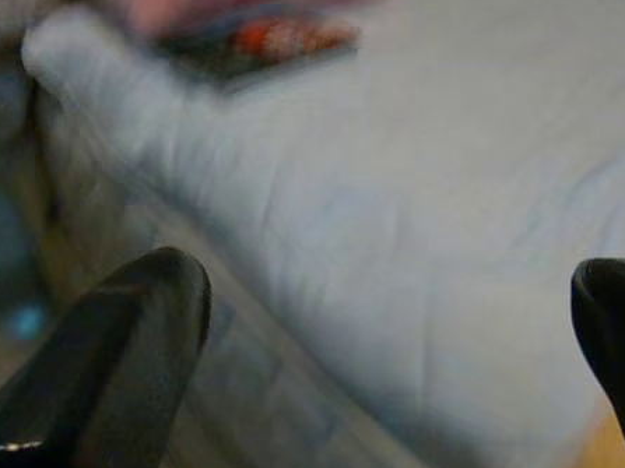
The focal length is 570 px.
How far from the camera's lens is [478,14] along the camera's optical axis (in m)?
0.832

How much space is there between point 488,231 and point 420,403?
0.139m

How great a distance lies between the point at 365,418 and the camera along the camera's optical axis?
13.87 inches

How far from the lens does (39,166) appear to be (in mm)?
818

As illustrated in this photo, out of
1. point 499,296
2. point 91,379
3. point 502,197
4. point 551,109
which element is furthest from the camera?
point 551,109

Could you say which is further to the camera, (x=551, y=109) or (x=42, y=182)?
(x=42, y=182)

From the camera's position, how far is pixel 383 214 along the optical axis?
0.427m

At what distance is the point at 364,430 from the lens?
0.355 metres

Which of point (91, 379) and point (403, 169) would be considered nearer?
point (91, 379)

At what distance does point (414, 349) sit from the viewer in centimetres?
34.7

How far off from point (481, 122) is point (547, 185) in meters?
0.110

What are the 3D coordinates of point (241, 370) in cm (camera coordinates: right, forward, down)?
(-5.6, 45.7, 10.9)

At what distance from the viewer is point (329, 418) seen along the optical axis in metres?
0.376

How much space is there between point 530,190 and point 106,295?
1.372 feet

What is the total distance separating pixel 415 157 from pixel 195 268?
1.319 feet

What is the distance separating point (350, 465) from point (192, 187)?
0.260 m

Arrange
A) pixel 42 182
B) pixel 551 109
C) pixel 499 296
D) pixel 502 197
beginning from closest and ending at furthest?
pixel 499 296 → pixel 502 197 → pixel 551 109 → pixel 42 182

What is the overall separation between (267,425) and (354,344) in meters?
0.128

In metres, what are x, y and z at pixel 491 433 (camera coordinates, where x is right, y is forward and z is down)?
(0.098, 0.307, 0.110)

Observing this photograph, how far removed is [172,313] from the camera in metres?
0.088

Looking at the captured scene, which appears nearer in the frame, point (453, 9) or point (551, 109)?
point (551, 109)

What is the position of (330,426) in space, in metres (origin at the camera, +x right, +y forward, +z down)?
(0.012, 0.378, 0.128)

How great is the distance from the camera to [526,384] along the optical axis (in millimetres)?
315
